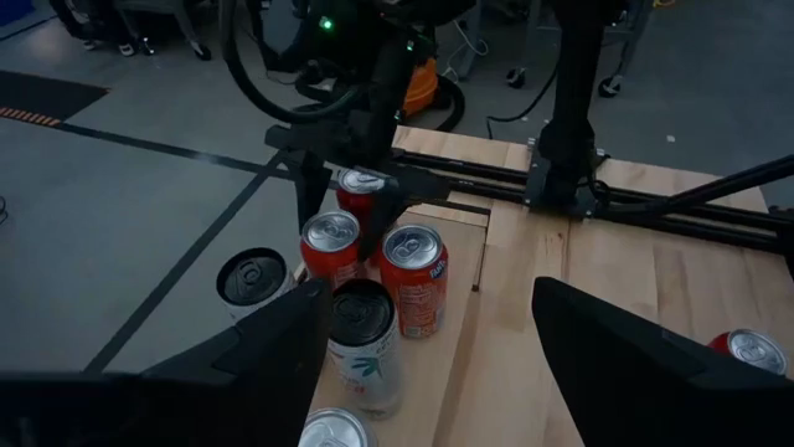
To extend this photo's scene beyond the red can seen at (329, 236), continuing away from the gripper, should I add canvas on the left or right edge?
Left
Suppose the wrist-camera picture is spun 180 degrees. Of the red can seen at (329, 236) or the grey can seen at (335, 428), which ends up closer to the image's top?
The grey can
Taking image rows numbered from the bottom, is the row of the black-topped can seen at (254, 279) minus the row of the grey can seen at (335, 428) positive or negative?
Positive
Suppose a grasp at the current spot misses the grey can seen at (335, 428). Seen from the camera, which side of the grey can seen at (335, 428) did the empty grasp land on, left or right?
Right
